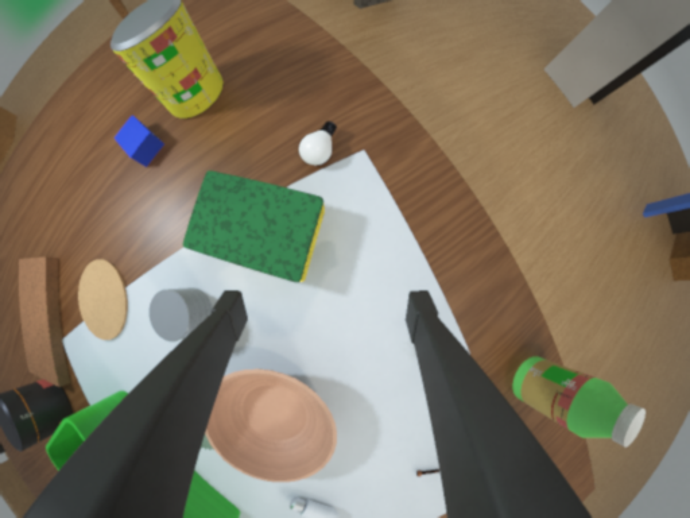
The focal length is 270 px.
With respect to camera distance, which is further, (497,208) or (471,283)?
(497,208)

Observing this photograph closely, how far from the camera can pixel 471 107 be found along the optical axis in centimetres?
105.8

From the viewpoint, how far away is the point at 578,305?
40.32 inches

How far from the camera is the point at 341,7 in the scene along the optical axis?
3.528 ft

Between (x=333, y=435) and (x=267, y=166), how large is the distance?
8.99 inches

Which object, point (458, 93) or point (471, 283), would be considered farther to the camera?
point (458, 93)

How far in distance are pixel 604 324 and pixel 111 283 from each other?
1.93 meters

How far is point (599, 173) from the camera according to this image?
3.560ft

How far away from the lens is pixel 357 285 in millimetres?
223

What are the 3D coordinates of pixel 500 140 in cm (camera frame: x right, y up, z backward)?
(72.7, 55.1, -105.4)

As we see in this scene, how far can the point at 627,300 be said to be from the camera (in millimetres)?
1047

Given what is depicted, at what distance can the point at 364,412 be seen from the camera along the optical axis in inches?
8.50

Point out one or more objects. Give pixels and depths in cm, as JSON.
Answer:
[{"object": "bowl", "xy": [271, 426], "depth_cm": 20.7}, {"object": "cylinder", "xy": [178, 312], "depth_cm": 17.3}, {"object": "plug", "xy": [311, 509], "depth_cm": 19.0}, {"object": "block", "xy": [139, 142], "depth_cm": 19.3}, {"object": "bottle", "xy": [577, 401], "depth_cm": 13.6}, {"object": "sponge", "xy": [255, 225], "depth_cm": 18.7}]

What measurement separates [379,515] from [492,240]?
32.0cm

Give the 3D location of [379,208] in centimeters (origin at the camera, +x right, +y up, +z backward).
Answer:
(2.9, 4.3, -22.7)

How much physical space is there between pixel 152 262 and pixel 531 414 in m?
0.43

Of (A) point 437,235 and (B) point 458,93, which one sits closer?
(A) point 437,235

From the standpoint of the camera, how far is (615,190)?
3.567ft
